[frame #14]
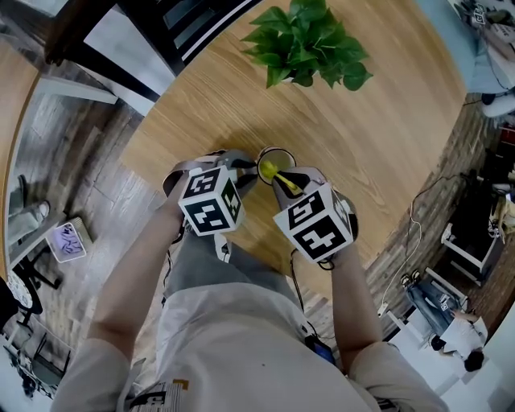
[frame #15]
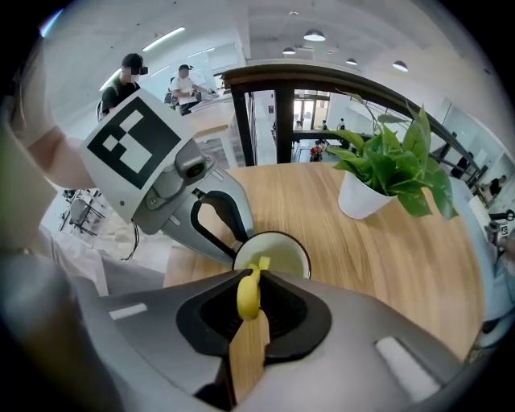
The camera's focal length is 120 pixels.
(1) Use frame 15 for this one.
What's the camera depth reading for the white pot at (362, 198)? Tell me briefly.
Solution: Relative to the camera, the white pot at (362, 198) sits at a depth of 6.8 inches.
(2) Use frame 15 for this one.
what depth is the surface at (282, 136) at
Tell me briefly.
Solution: The z-distance from the camera to the surface at (282, 136) is 17.4 inches.
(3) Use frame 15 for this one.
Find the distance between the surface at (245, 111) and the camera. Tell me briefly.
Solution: The camera sees the surface at (245, 111) at a depth of 13.9 inches.
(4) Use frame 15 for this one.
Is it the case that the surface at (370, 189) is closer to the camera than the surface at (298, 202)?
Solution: Yep.
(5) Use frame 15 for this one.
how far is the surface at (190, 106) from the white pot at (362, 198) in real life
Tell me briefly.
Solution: Between the white pot at (362, 198) and the surface at (190, 106), the distance is 118.7 inches.
